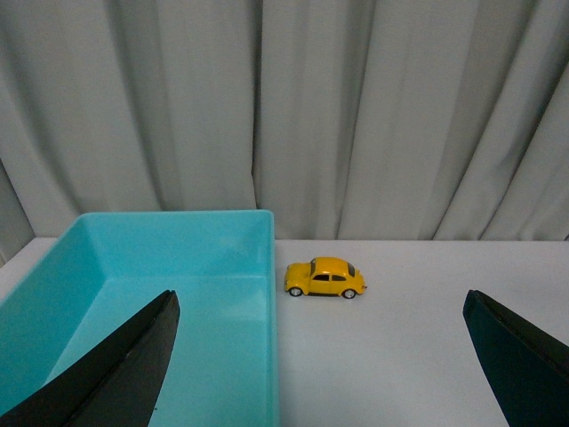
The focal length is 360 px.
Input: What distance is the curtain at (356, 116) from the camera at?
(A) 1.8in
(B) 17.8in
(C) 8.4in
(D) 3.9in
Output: (B)
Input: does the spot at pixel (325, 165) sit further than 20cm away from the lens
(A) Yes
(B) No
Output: (A)
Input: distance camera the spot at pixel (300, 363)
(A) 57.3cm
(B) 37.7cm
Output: (B)
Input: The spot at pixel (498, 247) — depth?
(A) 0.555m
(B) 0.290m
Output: (A)
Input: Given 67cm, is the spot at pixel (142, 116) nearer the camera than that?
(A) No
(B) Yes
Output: (B)
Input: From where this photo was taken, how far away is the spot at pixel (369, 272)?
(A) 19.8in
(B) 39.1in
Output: (A)
